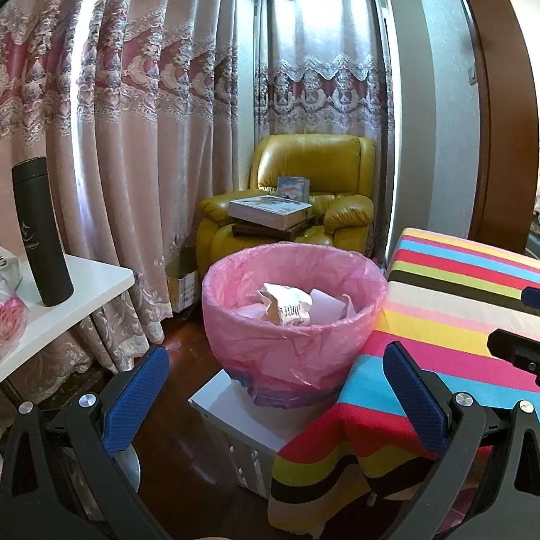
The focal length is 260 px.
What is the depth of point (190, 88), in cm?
107.1
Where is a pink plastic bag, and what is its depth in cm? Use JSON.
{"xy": [285, 366], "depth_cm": 24.1}
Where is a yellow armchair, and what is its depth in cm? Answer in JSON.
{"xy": [338, 163], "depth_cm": 147.8}
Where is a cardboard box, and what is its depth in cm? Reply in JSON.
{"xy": [183, 282], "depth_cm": 127.3}
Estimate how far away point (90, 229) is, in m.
0.707
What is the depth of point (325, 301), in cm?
35.4
